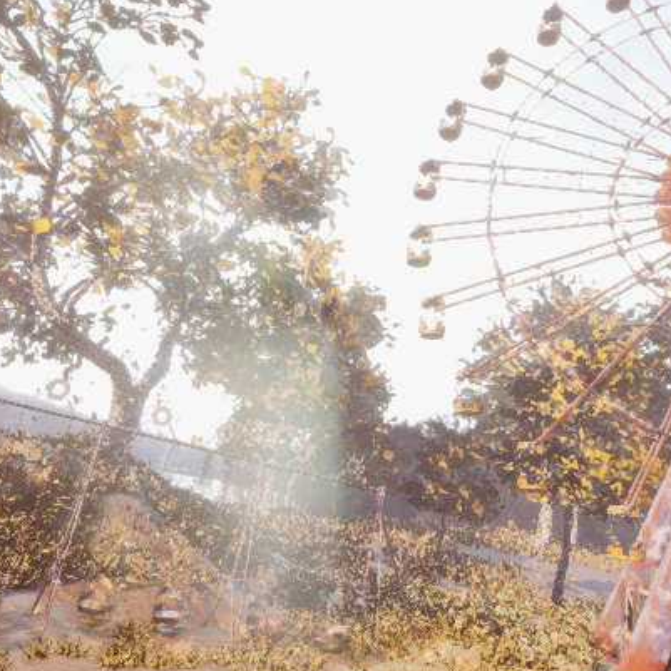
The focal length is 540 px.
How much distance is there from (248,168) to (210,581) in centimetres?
2524

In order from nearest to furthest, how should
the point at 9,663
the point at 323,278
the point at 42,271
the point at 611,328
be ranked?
the point at 9,663 < the point at 42,271 < the point at 323,278 < the point at 611,328

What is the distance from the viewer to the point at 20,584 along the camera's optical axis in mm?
20197

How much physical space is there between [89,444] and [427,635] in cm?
1986

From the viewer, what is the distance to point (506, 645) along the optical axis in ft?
71.7

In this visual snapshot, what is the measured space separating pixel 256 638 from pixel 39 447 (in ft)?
48.9

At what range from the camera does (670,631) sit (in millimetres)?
23139

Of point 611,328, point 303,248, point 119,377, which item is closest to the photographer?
point 119,377

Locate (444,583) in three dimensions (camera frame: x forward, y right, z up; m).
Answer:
(42.19, 8.41, -19.05)

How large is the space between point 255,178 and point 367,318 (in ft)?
94.0

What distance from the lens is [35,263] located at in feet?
91.4

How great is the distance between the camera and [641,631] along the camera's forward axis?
23495mm

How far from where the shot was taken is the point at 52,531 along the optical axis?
900 inches

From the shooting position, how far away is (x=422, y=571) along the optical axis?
43779 mm

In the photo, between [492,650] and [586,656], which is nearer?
[492,650]

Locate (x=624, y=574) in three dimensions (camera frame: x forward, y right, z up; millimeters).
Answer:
(30927, 16447, -13522)

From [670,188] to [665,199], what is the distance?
108 centimetres

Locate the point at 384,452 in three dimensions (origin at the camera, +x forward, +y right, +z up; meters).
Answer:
(59.30, 5.32, -12.72)

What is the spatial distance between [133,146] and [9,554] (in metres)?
19.6

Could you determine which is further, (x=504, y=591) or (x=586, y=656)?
(x=504, y=591)

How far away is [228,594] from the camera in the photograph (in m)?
25.1

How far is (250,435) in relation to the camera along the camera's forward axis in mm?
60238

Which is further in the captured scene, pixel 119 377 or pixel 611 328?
pixel 611 328
